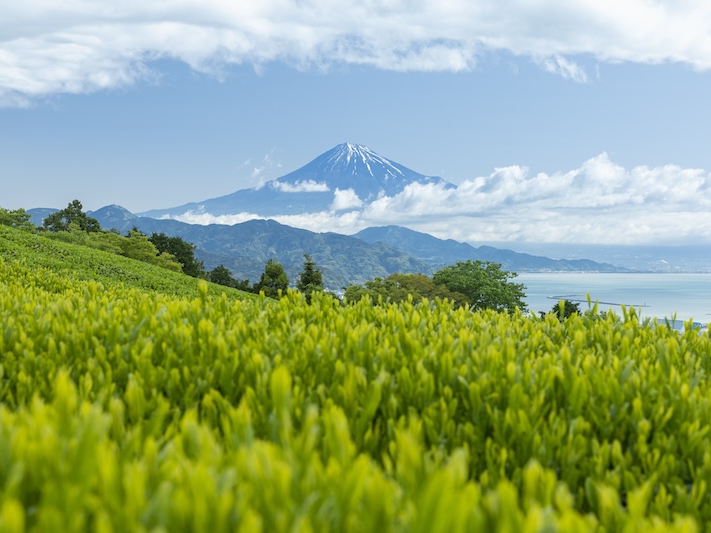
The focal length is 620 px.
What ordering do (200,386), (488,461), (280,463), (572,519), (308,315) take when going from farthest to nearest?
(308,315) → (200,386) → (488,461) → (280,463) → (572,519)

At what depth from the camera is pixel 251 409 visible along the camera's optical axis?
3.47 meters

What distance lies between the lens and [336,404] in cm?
373

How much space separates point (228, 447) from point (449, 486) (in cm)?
139

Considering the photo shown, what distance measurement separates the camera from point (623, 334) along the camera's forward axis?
252 inches

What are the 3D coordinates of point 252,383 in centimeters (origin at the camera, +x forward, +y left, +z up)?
(412, 68, -78)

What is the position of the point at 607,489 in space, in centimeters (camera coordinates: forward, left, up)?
(209, -84, -75)

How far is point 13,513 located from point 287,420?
3.51 feet

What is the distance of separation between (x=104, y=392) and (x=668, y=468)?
3173mm

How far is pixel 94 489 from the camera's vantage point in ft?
7.27

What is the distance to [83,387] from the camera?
3879 millimetres

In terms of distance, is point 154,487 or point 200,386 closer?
point 154,487

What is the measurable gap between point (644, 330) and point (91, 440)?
19.6 ft

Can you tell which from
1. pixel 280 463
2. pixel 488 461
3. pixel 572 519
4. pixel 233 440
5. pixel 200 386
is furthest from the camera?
pixel 200 386

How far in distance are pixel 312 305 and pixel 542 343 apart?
8.60ft

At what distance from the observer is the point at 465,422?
389 centimetres

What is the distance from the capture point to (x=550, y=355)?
16.5ft

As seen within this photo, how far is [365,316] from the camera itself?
22.4 ft

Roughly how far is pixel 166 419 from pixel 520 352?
9.28ft

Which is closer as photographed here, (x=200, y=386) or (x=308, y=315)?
(x=200, y=386)

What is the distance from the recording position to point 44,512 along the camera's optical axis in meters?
1.70

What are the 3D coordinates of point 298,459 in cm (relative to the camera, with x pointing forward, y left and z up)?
(231, 21, -72)
